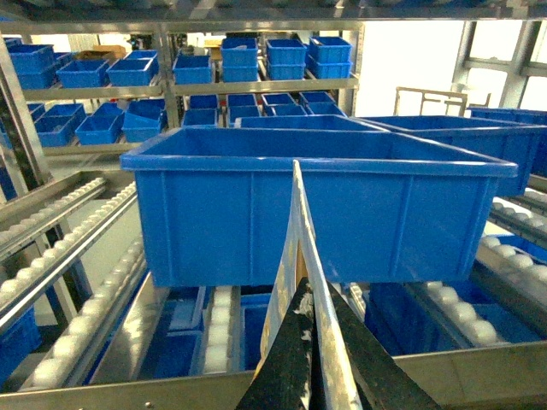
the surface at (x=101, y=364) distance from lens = 0.354 m
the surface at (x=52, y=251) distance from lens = 0.631 m
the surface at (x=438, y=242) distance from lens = 0.447 m
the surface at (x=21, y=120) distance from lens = 0.902 m
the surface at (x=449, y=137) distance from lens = 0.781 m
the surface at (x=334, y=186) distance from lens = 0.401 m
